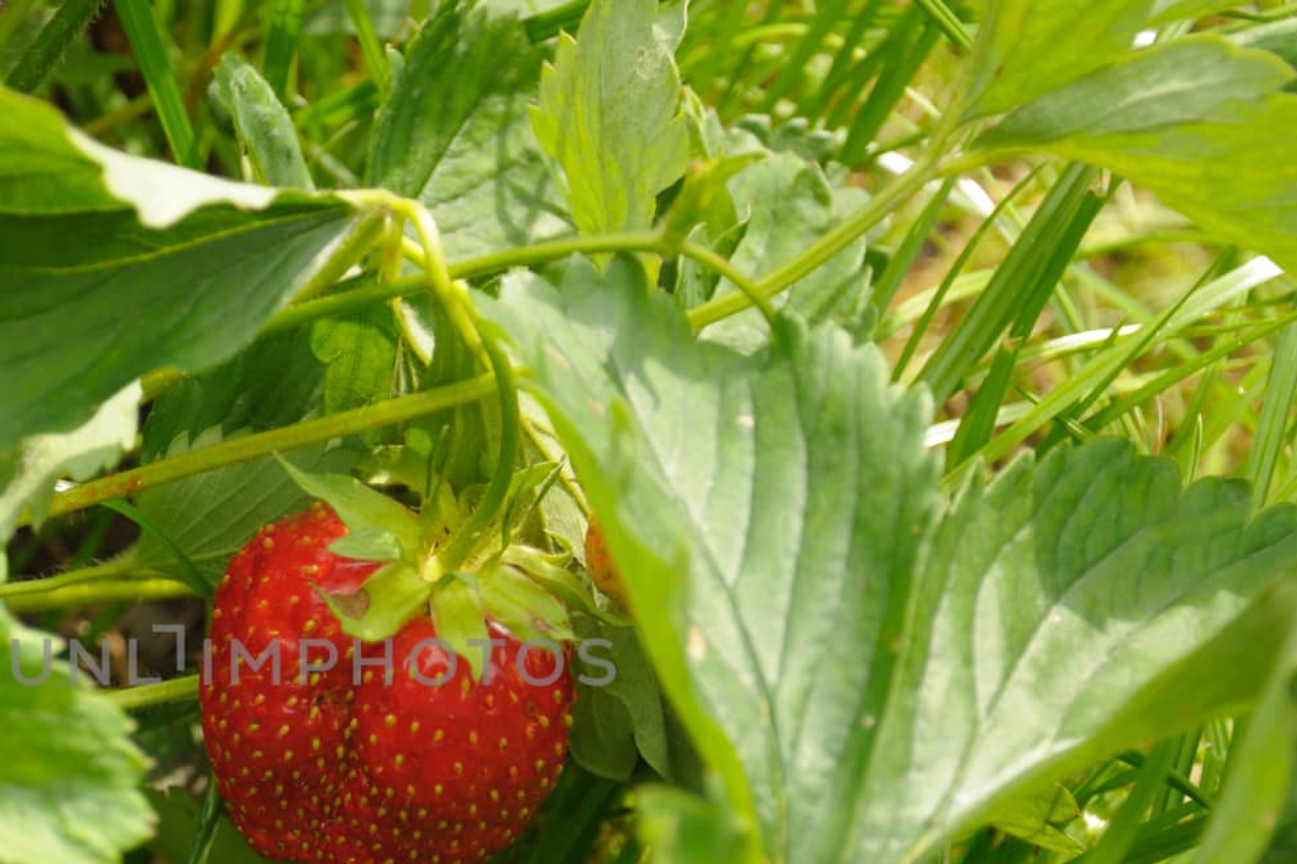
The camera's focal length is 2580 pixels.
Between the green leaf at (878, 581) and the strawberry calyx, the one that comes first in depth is the green leaf.
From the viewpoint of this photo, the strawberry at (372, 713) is 25 centimeters away.
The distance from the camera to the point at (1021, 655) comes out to 22 centimeters.
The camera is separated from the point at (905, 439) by 21 centimeters.
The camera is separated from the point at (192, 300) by 22 centimeters.
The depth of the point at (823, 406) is 22 centimeters.
